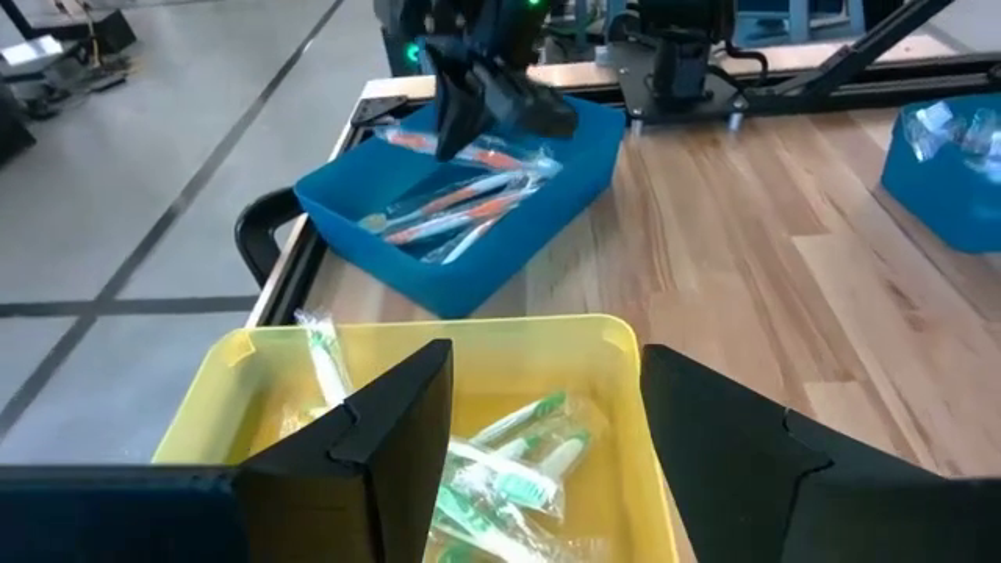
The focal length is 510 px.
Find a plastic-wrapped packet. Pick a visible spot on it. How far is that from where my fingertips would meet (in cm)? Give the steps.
Where the fingertips would meet: pixel (550, 374), depth ≈ 11.0 cm
Plastic-wrapped packet: pixel (932, 127), depth ≈ 36.3 cm
Forward = object depth − fingertip depth = 36.3 − 11.0 = 25.3 cm
Right of the fingertips ≈ 30.1 cm
Down from the fingertips ≈ -13.4 cm
Straight-line distance = √(forward² + right² + down²) = √(25.3² + 30.1² + (-13.4)²) = 41.5 cm
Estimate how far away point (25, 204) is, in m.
2.29
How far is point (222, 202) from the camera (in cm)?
215.0
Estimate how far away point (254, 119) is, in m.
2.70
